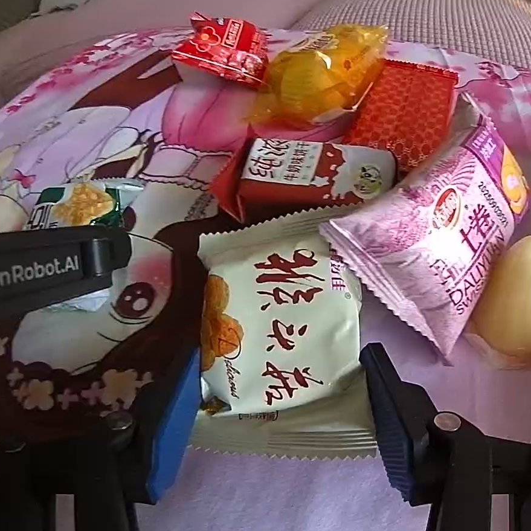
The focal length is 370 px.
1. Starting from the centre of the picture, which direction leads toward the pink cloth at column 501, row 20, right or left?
right
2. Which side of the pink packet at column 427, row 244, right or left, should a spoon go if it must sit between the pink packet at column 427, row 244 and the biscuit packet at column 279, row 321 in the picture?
left
